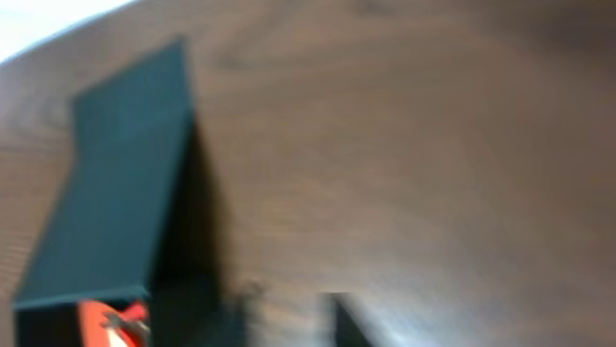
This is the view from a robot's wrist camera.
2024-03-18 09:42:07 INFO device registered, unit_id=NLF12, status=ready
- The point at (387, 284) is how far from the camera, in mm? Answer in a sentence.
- The distance from the camera to the point at (387, 284) is 271 millimeters.
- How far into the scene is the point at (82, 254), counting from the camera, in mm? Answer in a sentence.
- The range from the camera to the point at (82, 254) is 332 millimeters.
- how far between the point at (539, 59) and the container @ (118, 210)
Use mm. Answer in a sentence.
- The straight-line distance between the point at (539, 59) and the container @ (118, 210) is 347 millimeters.
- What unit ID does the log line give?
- The unit ID in the log line is NLF12.
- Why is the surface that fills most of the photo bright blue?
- The surface is not bright blue; it is brown and looks like wood.
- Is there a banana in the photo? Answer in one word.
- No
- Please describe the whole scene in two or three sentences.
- A blurry view shows a brown, wood-like surface with a dark box-like object on the left, its flap sticking out. Something red or orange shows at the object's near end, and there are dark blurred shapes along the bottom edge. A bright white area fills the top left corner.
